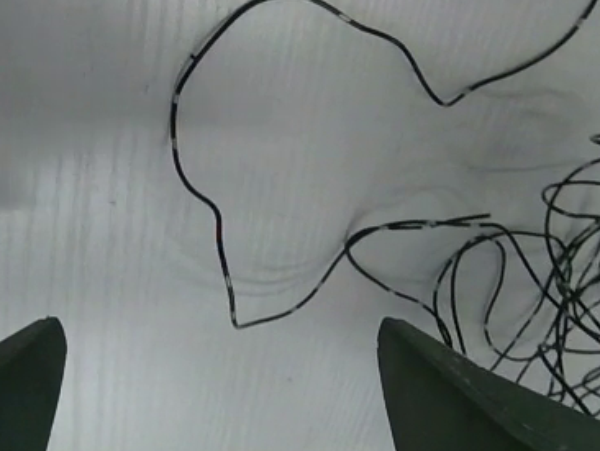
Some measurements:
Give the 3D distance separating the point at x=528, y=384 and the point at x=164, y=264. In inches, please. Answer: 7.9
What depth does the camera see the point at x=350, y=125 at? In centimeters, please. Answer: 20.8
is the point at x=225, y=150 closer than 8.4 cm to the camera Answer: no
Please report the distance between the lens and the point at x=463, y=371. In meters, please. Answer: 0.111
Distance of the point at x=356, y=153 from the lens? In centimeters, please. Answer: 21.3
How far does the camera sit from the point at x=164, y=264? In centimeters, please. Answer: 19.9
